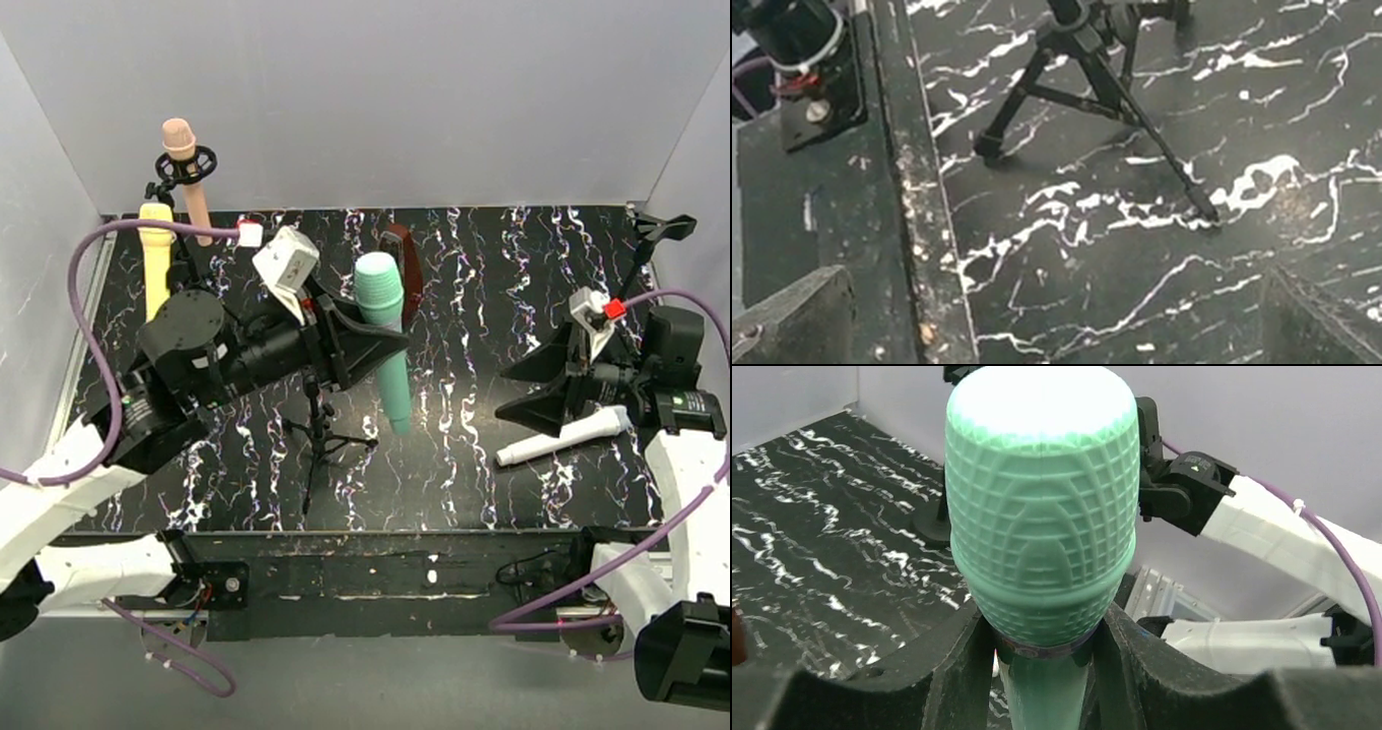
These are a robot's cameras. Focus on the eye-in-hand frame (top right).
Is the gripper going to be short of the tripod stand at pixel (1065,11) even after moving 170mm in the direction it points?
Yes
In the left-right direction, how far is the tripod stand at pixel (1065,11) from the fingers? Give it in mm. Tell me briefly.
3mm to the right, approximately.
